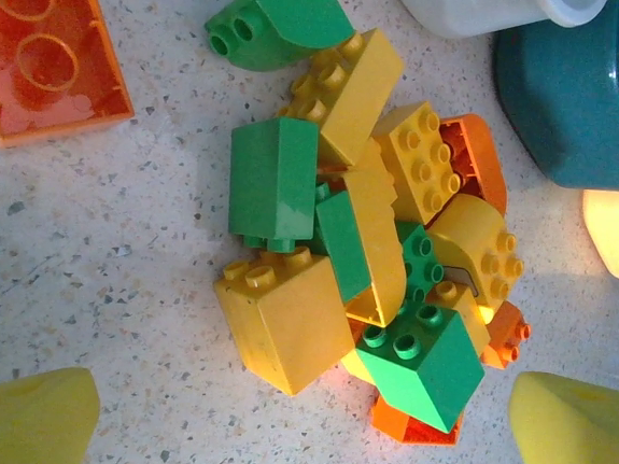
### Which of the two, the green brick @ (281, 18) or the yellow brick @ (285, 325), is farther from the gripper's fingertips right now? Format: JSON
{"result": "green brick"}

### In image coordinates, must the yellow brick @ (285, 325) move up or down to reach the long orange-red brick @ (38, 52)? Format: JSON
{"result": "up"}

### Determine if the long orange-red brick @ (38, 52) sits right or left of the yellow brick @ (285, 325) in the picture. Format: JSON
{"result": "left"}

